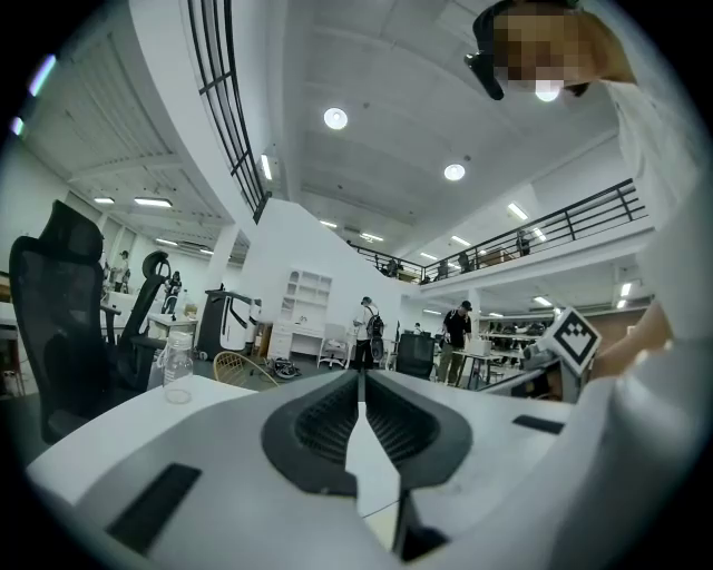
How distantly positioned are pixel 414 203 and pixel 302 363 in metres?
6.73

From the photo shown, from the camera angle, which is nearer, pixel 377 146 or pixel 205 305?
pixel 205 305

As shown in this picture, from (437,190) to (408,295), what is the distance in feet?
13.30

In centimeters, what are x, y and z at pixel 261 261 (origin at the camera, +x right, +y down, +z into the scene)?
(-227.5, -55.7, 356.5)

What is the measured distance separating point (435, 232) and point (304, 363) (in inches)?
262.62

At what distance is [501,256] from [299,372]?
5.39 metres

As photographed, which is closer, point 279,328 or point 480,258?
point 279,328

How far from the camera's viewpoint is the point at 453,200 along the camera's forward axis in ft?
17.51

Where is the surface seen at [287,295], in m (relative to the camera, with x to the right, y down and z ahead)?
(-1.559, 0.236, 3.515)

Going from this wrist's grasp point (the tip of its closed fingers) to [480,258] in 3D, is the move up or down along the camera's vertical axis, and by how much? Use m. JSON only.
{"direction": "up", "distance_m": 0.851}

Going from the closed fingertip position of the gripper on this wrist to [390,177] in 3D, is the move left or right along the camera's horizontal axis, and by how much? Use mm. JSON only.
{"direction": "right", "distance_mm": 1108}

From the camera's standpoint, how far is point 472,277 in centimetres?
412.4

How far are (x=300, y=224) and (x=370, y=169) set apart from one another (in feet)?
10.84

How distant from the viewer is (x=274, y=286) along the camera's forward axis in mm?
3515

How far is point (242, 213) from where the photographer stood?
2815 millimetres

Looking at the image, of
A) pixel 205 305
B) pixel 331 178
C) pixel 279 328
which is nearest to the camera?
pixel 205 305

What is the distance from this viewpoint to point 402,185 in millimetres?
5506

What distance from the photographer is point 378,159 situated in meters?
4.69

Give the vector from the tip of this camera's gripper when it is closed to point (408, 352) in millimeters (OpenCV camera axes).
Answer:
(661, 864, 2024)

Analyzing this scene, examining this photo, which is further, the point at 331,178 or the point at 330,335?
the point at 331,178

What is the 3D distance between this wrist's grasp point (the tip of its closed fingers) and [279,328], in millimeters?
3375

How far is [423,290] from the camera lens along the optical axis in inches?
241.99

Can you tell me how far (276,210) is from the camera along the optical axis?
12.939 feet

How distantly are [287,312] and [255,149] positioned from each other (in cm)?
382.5

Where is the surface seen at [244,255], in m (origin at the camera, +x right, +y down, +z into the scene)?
(-4.045, -1.044, 5.217)

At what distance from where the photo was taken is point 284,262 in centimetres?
369.6

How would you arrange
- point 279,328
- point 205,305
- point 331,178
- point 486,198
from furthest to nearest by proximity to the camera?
1. point 331,178
2. point 486,198
3. point 279,328
4. point 205,305
